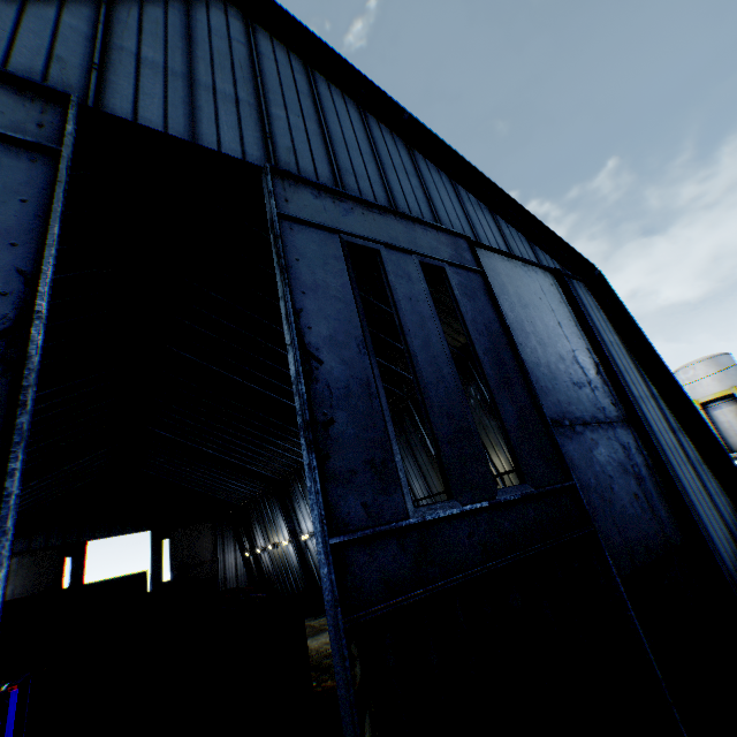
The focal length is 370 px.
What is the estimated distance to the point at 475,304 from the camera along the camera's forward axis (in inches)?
281

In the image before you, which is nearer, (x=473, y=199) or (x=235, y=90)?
(x=235, y=90)

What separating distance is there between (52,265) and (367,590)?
14.2ft

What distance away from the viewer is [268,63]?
24.9ft

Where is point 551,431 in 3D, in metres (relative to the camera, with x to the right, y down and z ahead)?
(3.19, 1.10, 6.45)

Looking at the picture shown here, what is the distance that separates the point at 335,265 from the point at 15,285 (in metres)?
3.58

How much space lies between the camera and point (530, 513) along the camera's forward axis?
5.29 metres

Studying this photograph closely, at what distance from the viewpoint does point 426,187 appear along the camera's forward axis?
8.77 m

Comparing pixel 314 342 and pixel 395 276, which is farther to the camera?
pixel 395 276

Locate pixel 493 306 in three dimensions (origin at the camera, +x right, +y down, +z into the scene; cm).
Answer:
(253, -125, 746)

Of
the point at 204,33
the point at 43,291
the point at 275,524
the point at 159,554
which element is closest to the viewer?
the point at 43,291

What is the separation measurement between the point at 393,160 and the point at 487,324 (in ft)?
14.9

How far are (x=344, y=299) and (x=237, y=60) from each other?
5.62 meters

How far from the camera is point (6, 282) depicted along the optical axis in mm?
3225

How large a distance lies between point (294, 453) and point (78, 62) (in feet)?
82.0

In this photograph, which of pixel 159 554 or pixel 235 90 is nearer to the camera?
pixel 235 90

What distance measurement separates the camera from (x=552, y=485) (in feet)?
19.1

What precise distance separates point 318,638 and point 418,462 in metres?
13.2

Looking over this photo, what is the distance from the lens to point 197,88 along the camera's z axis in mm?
6039

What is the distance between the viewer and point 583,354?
29.6ft

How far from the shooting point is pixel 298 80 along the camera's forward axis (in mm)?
7930

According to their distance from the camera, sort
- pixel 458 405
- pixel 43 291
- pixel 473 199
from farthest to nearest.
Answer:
pixel 473 199 > pixel 458 405 > pixel 43 291

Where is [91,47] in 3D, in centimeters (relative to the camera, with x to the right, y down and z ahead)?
(-393, -455, 523)
